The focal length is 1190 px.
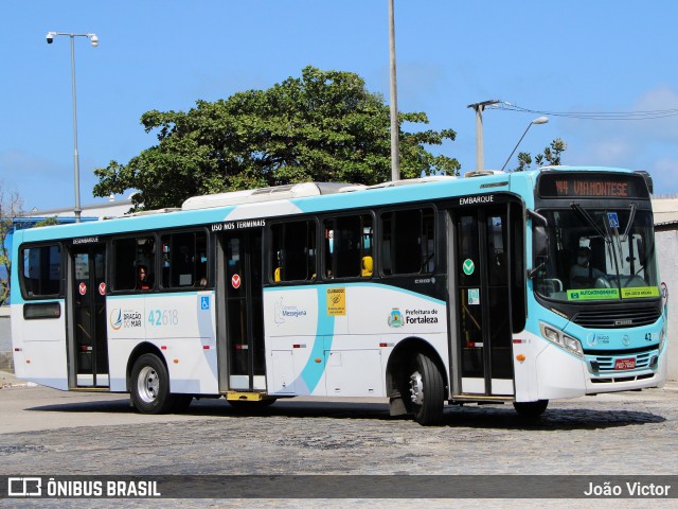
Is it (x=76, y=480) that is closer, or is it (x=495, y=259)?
(x=76, y=480)

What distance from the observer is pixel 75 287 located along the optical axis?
69.6 ft

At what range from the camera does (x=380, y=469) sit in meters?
11.5

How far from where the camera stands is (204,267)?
1903 centimetres

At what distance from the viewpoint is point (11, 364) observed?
35469 millimetres

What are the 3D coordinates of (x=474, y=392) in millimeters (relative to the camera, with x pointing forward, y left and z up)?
(15055, -1702, -1742)

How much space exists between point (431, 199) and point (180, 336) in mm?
5669

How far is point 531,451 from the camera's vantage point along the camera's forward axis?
1250 centimetres

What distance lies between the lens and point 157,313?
1975 cm

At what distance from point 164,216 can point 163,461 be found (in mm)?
7699

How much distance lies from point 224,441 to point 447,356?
3.05 metres

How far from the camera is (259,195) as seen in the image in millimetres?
18781

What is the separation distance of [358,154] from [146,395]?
65.2 ft

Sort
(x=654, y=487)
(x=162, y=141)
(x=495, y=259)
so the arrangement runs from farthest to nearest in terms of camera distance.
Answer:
(x=162, y=141) > (x=495, y=259) > (x=654, y=487)

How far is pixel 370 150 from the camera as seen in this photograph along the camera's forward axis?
39.2 metres

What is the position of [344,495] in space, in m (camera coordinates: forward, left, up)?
(9.95, -0.05, -2.01)

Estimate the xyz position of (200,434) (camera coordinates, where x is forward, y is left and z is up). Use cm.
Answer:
(1561, 181, -235)

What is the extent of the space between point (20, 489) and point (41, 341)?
1094 cm

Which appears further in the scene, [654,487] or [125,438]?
[125,438]

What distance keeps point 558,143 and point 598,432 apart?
5272 cm

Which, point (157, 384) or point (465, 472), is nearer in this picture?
point (465, 472)

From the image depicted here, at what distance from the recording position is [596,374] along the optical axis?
14.2m

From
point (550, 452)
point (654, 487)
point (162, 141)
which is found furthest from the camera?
point (162, 141)
